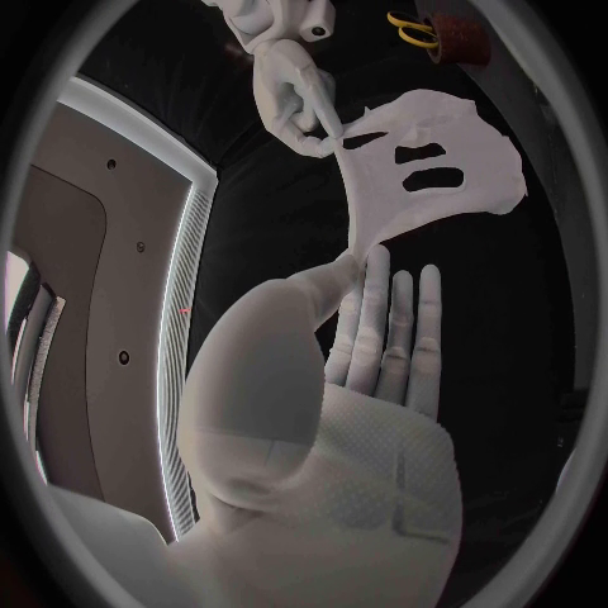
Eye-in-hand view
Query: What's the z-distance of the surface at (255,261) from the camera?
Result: About 32.5 in from the camera.
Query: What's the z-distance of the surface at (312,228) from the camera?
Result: About 26.3 in from the camera.
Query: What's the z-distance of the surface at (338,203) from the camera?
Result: About 24.3 in from the camera.
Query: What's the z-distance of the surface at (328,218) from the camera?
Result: About 24.9 in from the camera.
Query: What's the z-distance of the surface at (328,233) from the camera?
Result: About 24.6 in from the camera.
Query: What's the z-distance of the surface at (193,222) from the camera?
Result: About 44.7 in from the camera.
